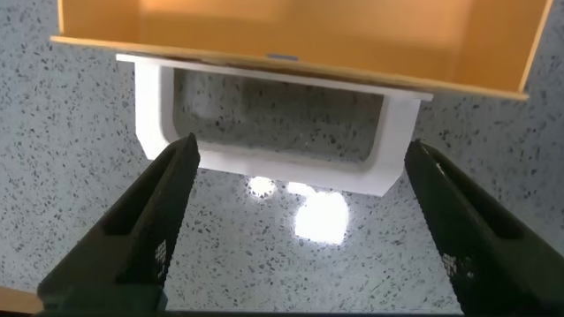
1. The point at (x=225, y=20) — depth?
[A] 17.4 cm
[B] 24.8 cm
A
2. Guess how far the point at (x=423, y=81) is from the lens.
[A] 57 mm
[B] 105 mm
B
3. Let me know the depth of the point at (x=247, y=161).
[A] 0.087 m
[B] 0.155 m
B
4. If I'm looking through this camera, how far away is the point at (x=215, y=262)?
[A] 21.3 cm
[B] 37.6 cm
A
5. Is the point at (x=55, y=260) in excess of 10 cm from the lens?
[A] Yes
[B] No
A
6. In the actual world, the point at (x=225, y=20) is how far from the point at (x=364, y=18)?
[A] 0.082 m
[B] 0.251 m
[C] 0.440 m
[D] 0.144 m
A
